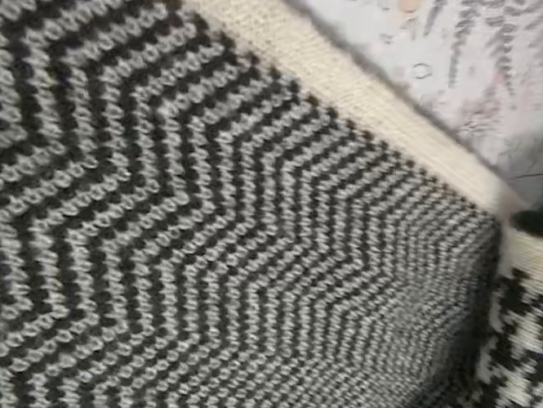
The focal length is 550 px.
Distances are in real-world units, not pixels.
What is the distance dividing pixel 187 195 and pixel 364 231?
8.3 cm

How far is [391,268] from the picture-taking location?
0.240m

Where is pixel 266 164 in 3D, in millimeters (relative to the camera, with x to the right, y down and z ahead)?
(-1, -12, 177)

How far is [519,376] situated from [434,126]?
0.464ft

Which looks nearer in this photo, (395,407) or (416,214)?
(416,214)

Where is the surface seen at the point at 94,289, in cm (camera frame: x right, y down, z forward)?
(-5.0, 2.2, 16.3)

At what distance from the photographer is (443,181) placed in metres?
0.234

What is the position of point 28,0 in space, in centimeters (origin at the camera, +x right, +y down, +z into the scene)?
(-5.3, -4.2, 12.1)

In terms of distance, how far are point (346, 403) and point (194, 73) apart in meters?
0.176

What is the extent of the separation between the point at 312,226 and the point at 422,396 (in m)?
0.152

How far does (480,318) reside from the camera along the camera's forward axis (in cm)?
30.5

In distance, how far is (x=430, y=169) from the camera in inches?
8.90

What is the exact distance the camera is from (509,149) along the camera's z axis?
0.824 feet

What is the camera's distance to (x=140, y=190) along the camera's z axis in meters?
0.157

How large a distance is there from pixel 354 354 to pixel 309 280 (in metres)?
0.056

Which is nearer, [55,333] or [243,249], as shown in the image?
[55,333]

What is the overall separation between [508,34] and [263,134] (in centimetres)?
11.8

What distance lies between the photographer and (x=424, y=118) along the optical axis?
21.0cm

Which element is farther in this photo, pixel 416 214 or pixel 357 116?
pixel 416 214

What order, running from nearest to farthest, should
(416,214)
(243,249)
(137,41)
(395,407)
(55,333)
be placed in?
(137,41)
(55,333)
(243,249)
(416,214)
(395,407)

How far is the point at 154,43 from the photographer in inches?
5.52

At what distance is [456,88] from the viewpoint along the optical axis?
213mm

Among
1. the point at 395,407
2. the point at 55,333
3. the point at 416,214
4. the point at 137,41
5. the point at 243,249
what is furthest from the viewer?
the point at 395,407
